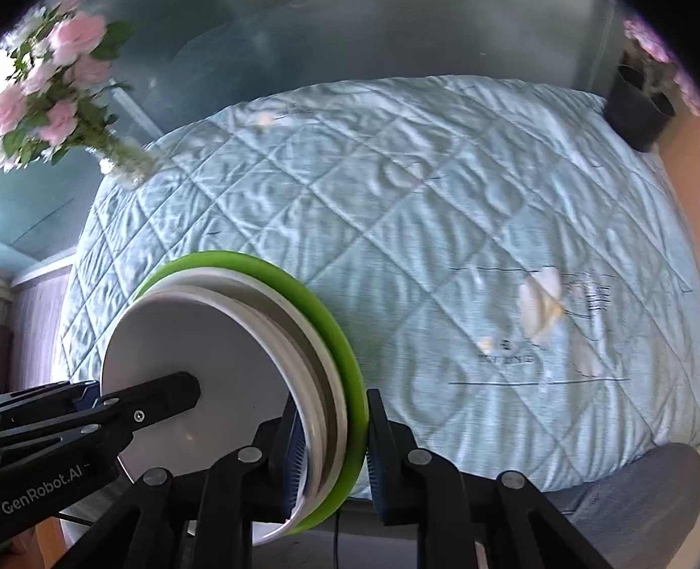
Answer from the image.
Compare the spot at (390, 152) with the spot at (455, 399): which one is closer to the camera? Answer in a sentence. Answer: In the comparison between the spot at (390, 152) and the spot at (455, 399), the closer to the camera is the spot at (455, 399).
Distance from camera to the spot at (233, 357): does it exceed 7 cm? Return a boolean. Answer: True
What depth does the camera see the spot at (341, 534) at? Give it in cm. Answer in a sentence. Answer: From where the picture was taken, the spot at (341, 534) is about 26.8 cm away.
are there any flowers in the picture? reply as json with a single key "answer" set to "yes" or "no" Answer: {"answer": "yes"}
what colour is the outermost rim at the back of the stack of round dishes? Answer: bright green
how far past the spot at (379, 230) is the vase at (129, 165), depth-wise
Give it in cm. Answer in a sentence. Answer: From the camera, the vase at (129, 165) is more distant than the spot at (379, 230) by 10.8 cm.
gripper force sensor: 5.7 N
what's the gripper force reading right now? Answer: 5.7 N
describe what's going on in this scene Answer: a black gripper is at a stack of round plates or bowls near the edge of a table covered with a quilted cloth. there are pink blooms in the two upper corners, and part of someone's leg seems to show at the lower right.
